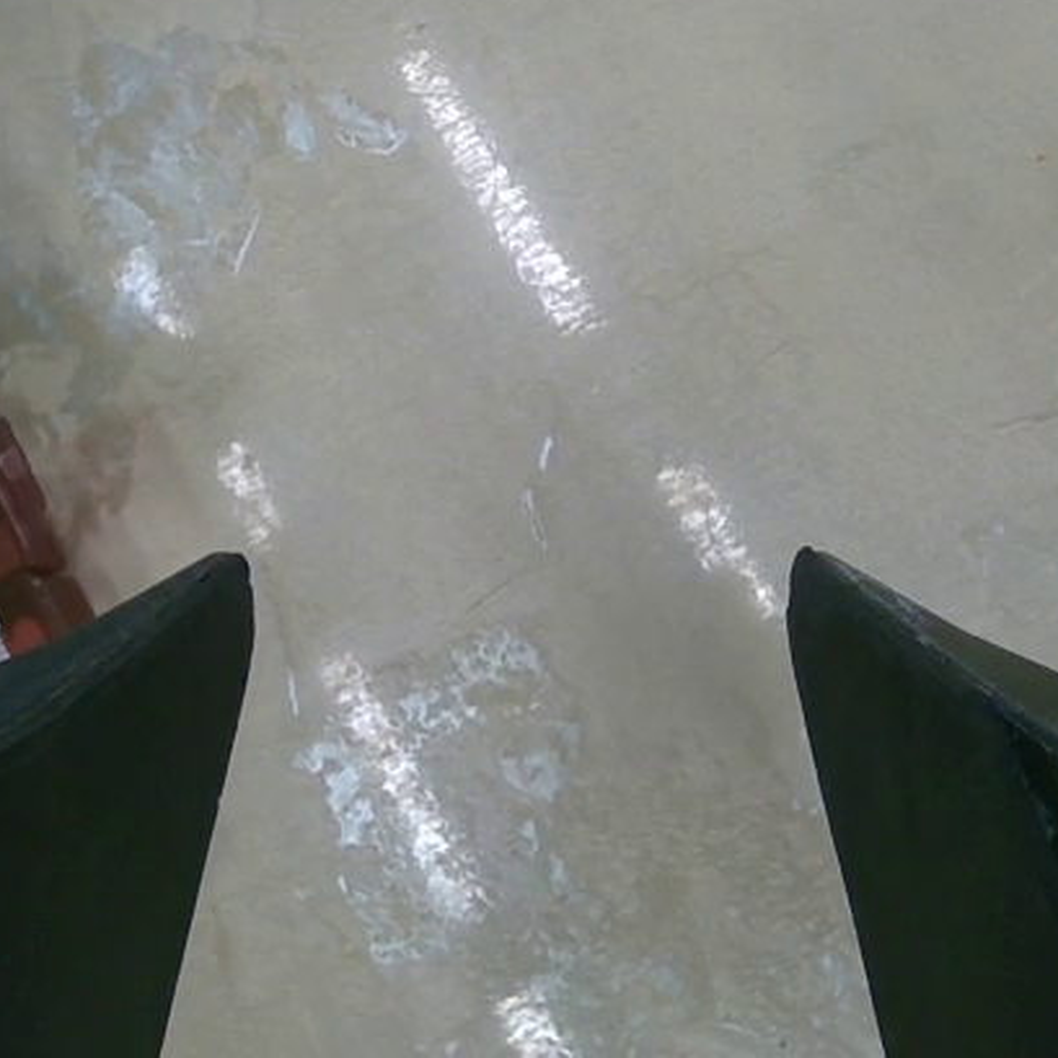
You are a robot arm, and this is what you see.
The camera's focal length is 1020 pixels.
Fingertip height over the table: 13.5 centimetres
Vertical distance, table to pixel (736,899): 0.0 centimetres
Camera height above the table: 28.3 centimetres
